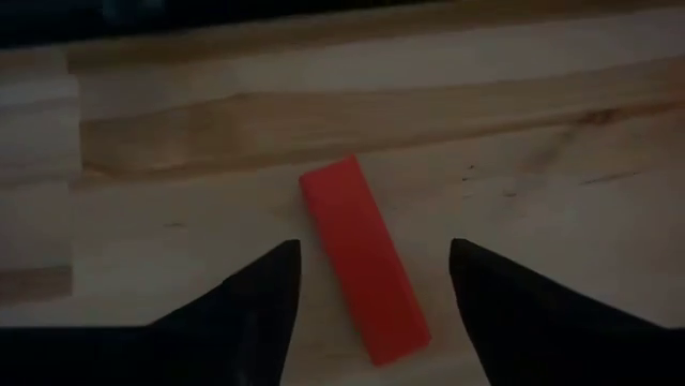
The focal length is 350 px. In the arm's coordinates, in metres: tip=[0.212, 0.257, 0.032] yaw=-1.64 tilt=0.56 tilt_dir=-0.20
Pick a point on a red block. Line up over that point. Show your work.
Red block: pixel (364, 257)
Spot straight below the gripper: (365, 258)
Error right in the image ≈ -0.001 m
Error up in the image ≈ 0.000 m
Image right, in the arm's axes = (cos(yaw), sin(yaw)) = (cos(-1.64), sin(-1.64)) = (-0.069, -0.998)
Image up, in the arm's axes = (-sin(yaw), cos(yaw)) = (0.998, -0.069)
Move = error right × image right + error up × image up = -0.001 × (-0.069, -0.998) + 0.000 × (0.998, -0.069) = (0.000, 0.001) m
Target = tip + move = (0.212, 0.257) + (0.000, 0.001) = (0.212, 0.258) m
Length of the move = √(0.000² + 0.001²) = 0.001 m
Lined up to begin with (within 0.02 m)? 0.001 < 0.02, so yes
